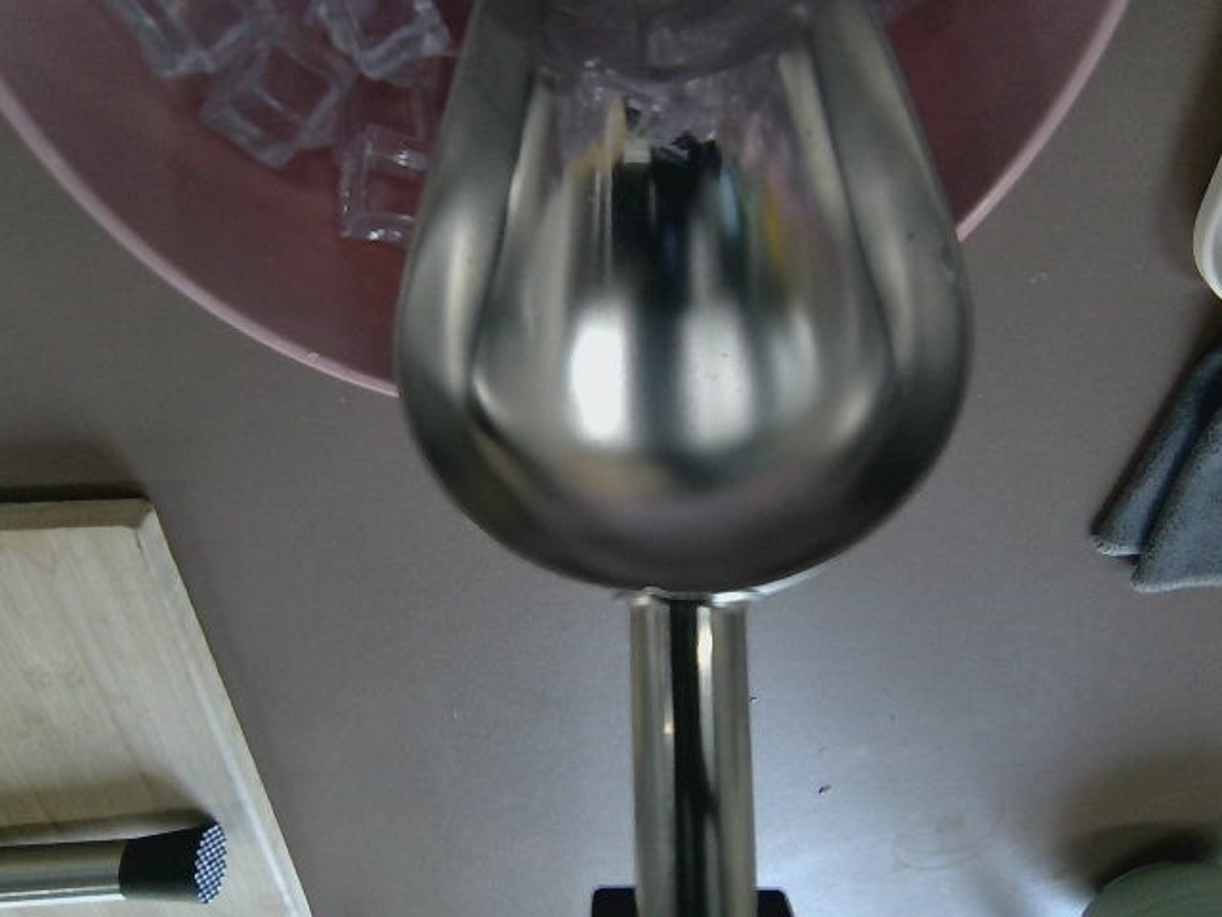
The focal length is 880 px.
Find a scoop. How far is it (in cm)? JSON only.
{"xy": [680, 358], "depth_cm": 11.8}
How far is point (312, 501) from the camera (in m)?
0.318
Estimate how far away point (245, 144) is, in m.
0.205
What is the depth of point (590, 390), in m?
0.121
